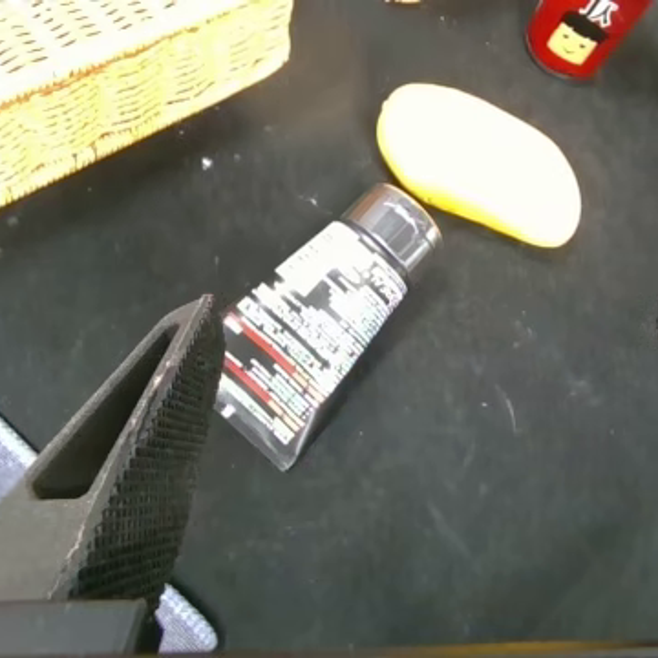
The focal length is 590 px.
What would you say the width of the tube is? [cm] 5.3 centimetres
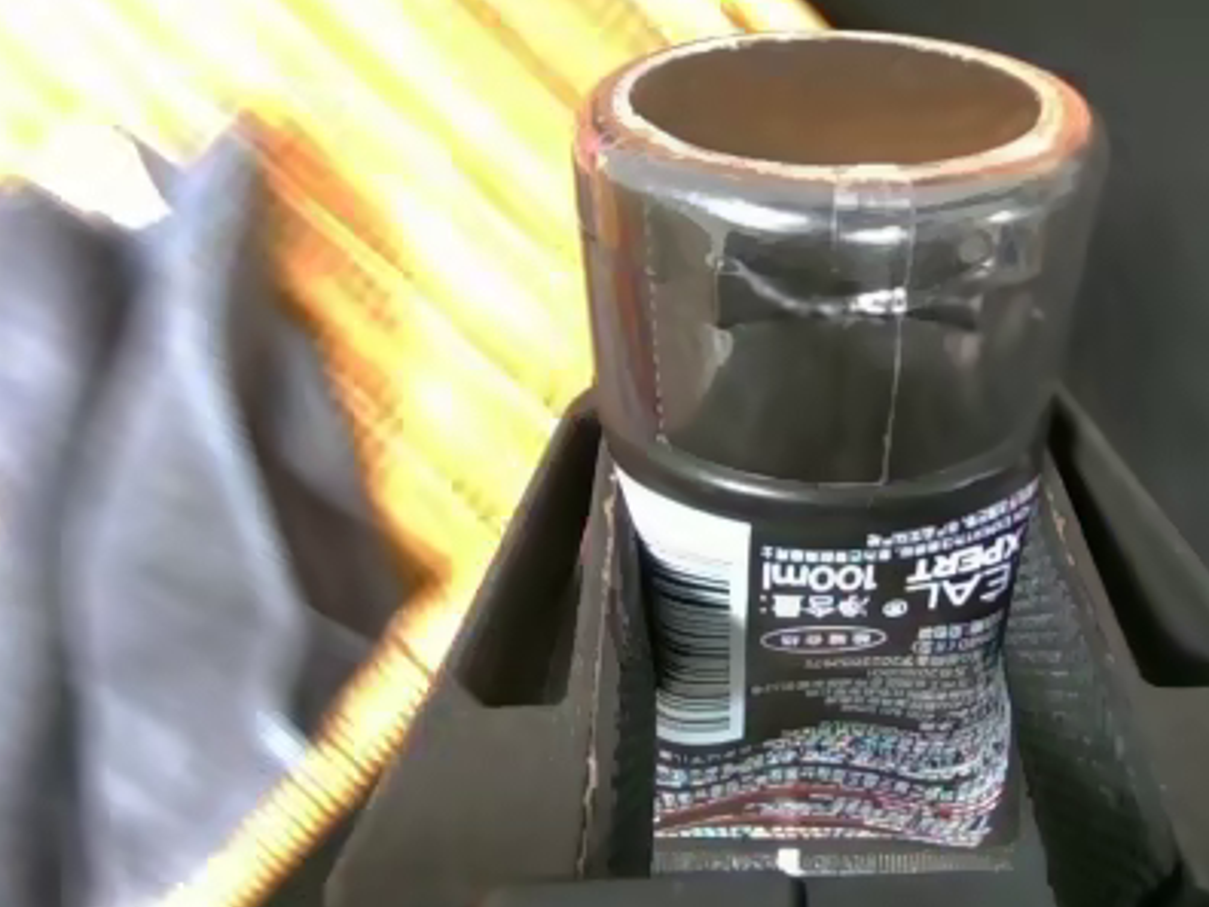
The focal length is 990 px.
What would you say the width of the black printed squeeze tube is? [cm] 3.9 centimetres
